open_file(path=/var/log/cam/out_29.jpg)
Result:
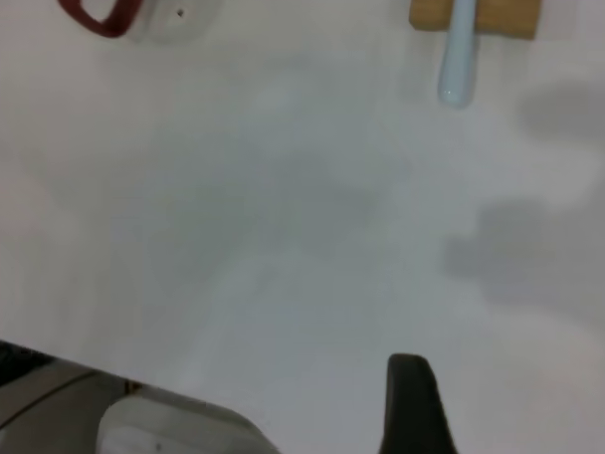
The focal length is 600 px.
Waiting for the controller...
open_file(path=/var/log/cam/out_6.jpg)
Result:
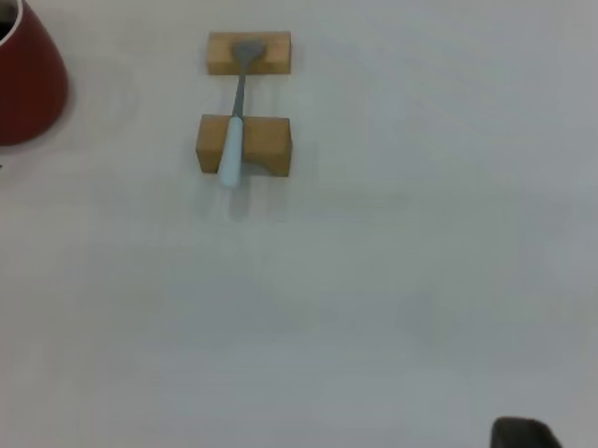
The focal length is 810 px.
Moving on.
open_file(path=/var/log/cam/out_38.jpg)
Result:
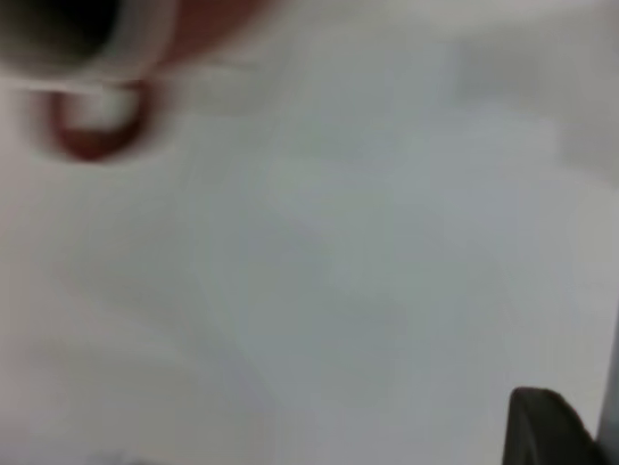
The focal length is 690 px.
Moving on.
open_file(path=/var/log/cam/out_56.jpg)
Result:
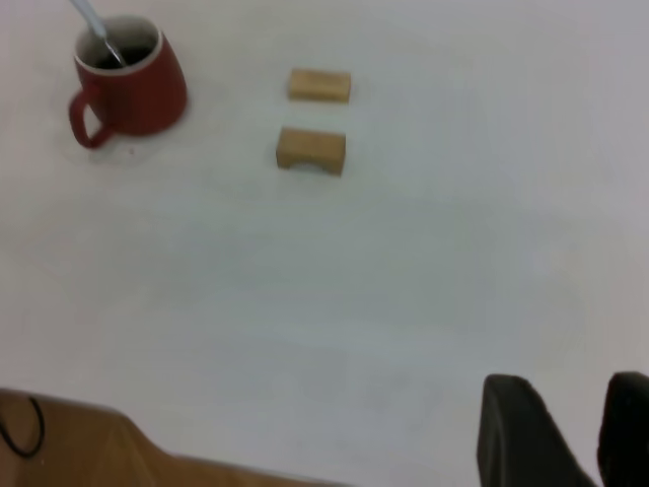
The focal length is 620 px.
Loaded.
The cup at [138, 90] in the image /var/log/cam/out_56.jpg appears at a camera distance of 551 millimetres.
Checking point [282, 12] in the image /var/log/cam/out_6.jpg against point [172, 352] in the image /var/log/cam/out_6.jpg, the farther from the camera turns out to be point [282, 12] in the image /var/log/cam/out_6.jpg.
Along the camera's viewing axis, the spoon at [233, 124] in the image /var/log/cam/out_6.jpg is 545 millimetres out.
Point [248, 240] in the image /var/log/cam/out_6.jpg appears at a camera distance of 529 millimetres.
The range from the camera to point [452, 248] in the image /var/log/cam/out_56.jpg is 531 millimetres.
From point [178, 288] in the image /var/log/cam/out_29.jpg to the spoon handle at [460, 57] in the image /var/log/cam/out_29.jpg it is 228 millimetres.
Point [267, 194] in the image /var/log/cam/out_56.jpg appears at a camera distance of 560 millimetres.
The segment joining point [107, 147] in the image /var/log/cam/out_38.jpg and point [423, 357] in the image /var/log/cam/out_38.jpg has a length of 171 millimetres.
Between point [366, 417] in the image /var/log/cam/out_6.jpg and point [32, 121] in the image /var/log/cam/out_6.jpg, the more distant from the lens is point [32, 121] in the image /var/log/cam/out_6.jpg.
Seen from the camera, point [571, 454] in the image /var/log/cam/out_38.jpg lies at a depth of 99 millimetres.
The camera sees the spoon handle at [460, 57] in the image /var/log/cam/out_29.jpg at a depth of 326 millimetres.
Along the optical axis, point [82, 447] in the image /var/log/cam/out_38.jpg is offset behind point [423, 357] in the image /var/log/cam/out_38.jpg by 134 millimetres.
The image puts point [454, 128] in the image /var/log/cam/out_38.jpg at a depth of 251 millimetres.
